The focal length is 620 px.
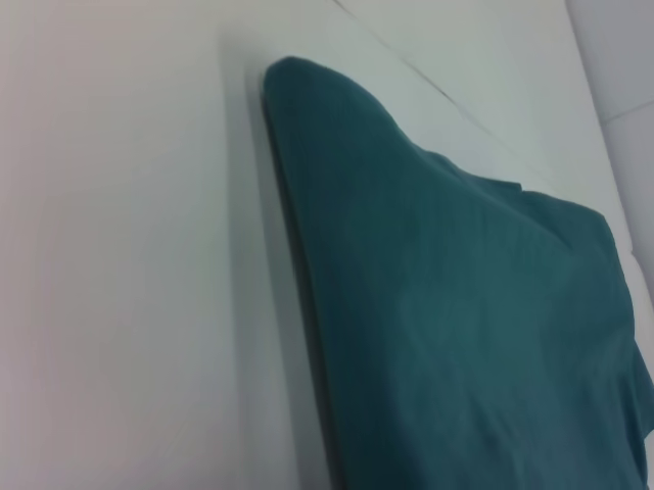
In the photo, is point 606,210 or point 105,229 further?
point 606,210

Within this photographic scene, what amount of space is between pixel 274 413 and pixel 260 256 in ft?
0.180

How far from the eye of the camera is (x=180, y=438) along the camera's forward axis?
0.174 metres

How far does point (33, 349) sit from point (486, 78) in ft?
1.443

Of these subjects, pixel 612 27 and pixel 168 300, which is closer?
pixel 168 300

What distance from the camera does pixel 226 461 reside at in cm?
18.3

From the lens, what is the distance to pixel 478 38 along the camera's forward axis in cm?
52.2

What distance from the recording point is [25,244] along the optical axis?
0.514 ft

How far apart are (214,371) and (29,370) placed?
56mm

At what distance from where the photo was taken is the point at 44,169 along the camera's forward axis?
0.549 ft

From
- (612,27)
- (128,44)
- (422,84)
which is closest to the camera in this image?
(128,44)

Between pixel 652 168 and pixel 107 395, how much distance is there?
2.534ft

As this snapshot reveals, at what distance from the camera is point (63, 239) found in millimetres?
165

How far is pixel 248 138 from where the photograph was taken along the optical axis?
0.238m

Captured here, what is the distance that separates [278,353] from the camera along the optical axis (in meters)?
0.213

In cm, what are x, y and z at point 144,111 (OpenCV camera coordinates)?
(-5.7, -4.5, 20.2)

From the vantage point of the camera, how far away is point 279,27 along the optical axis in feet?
0.931

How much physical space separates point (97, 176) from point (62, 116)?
0.019 meters

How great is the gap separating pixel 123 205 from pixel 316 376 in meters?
0.092

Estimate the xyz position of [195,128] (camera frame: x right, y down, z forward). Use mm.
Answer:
(-43, -42, 218)

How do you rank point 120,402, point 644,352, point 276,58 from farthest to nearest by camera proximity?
point 644,352
point 276,58
point 120,402

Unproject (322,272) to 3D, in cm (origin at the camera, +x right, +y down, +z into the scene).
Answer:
(0.1, 0.8, 22.5)

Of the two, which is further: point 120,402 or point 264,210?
point 264,210
